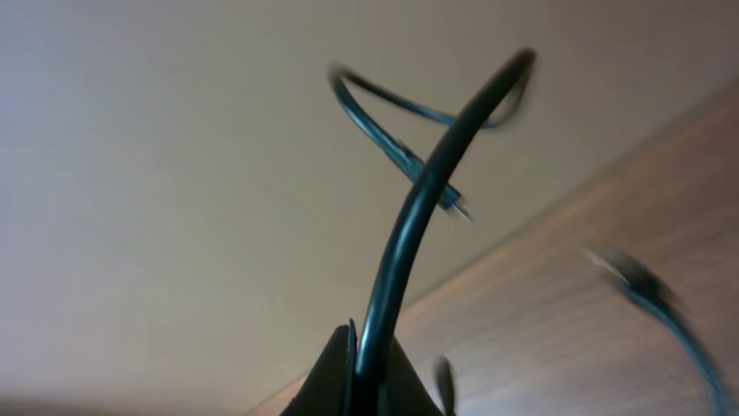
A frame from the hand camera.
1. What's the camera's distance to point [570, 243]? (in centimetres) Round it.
43
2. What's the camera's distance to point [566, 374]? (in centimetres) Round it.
37
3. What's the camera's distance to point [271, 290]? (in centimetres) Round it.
57
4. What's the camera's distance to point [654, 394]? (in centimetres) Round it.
31
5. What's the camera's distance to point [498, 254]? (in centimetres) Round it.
51
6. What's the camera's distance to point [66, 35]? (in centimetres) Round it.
31
